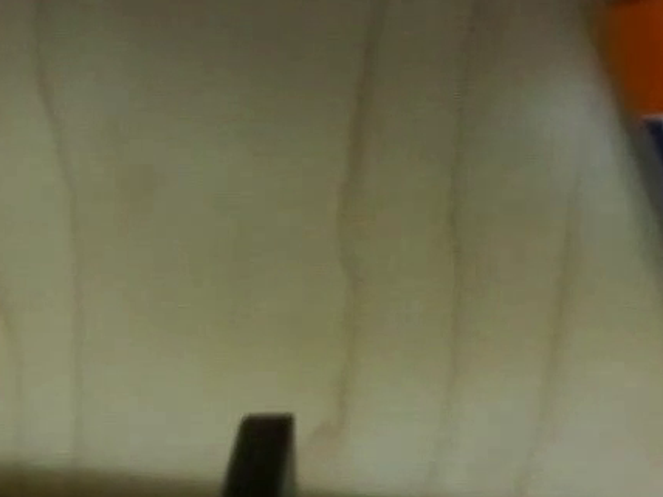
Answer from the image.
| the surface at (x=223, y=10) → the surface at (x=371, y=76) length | 2.4 centimetres |
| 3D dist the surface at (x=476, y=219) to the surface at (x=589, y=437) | 4.3 centimetres |
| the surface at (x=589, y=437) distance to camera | 19.0 centimetres |
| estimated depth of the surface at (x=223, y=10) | 17.6 centimetres |
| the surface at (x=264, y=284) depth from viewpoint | 18.4 centimetres |
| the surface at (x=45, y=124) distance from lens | 18.0 centimetres |
